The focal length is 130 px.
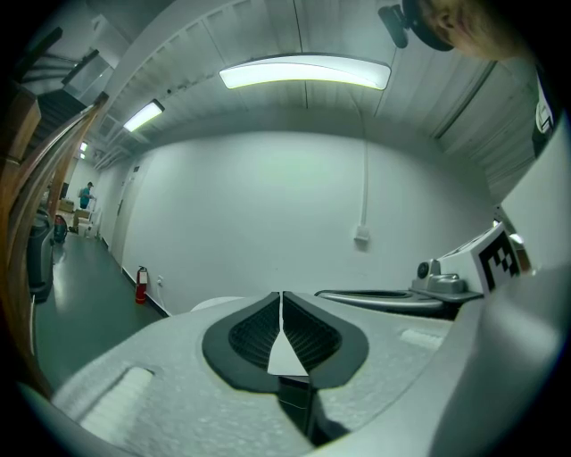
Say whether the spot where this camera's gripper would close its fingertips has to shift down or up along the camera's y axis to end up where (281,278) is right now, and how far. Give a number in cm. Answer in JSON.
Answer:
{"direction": "down", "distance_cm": 31.2}

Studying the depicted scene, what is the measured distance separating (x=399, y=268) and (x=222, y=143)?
200.4 centimetres

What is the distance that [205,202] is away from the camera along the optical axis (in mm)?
1150

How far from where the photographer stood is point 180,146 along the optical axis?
1.41m

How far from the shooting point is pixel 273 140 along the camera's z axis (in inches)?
44.69

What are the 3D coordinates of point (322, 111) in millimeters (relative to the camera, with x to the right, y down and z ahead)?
(393, -1219, 1114)

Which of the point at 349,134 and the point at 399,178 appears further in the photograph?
the point at 349,134

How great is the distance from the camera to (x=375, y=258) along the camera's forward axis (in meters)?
0.83

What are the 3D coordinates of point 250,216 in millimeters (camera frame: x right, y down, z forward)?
(-273, -89, 1039)

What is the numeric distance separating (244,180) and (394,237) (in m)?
1.29

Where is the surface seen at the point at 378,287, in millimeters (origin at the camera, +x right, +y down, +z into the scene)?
(662, 425, 788)

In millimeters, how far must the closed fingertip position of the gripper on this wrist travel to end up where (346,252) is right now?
875

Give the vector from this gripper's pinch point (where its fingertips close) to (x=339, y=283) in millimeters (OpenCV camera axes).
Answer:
(367, 330, 736)

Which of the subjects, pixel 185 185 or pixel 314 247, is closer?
pixel 314 247

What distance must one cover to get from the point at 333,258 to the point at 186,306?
1.41m

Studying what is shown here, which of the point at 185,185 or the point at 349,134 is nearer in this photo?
the point at 349,134

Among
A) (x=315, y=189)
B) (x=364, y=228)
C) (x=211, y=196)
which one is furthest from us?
(x=211, y=196)

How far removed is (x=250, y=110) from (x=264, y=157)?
840 millimetres

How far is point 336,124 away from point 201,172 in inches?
57.28

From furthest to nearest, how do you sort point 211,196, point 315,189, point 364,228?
1. point 211,196
2. point 315,189
3. point 364,228

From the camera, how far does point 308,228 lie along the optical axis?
942 millimetres

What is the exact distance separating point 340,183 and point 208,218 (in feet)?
3.78

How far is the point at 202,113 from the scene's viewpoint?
135.5 cm

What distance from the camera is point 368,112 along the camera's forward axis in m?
1.01

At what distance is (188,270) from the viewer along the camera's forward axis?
1066 millimetres

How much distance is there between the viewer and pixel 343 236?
890 millimetres

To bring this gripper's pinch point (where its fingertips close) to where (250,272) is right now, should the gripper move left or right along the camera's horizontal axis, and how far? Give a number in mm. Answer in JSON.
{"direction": "left", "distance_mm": 268}
